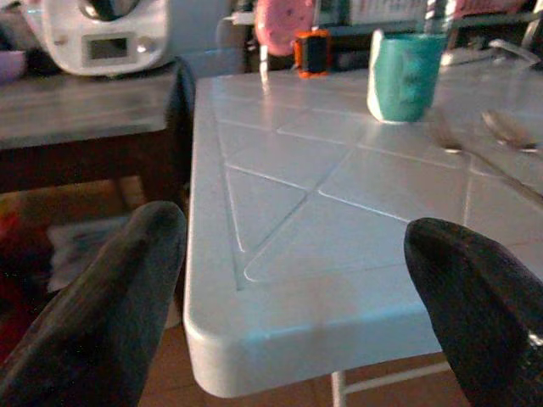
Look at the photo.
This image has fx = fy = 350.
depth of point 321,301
174 millimetres
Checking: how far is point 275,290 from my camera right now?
182 millimetres
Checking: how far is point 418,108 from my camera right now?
387 millimetres
